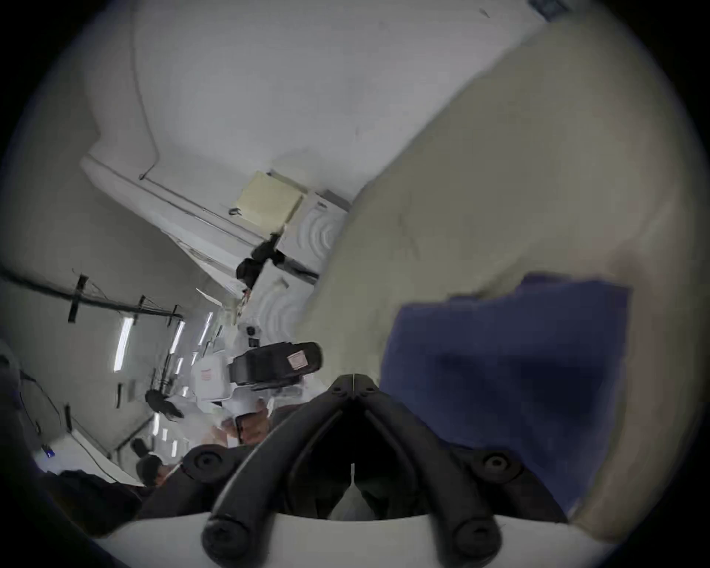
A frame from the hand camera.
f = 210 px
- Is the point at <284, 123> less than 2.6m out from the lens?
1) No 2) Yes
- 2)
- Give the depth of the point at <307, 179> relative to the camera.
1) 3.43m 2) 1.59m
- 2)
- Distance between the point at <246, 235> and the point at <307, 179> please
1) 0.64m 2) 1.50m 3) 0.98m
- 3)
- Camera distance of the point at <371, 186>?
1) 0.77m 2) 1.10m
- 2)
